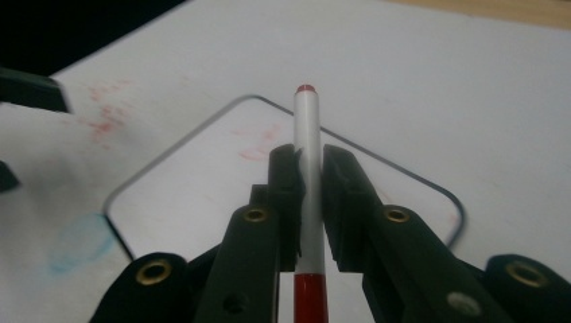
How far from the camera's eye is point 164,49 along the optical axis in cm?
38.1

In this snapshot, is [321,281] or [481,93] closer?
[321,281]

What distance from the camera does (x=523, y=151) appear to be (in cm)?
18.6

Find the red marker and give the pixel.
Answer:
(307, 127)

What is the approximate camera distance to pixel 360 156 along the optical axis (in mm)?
206

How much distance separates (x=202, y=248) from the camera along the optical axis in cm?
18.4

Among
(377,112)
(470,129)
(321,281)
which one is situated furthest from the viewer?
(377,112)

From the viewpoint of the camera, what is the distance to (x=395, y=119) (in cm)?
22.6

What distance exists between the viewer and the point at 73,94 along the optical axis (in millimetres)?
351

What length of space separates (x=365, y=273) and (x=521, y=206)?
14.3 cm

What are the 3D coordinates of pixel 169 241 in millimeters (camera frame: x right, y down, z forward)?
(-76, 53, 192)

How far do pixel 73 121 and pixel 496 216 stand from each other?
0.385 metres

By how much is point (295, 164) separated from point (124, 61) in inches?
15.13

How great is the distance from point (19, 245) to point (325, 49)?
0.315 m

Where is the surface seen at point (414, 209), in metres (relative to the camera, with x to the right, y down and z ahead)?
(0.077, 0.029, 0.174)

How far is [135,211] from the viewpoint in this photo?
0.699 feet

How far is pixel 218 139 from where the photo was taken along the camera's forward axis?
24.6 cm
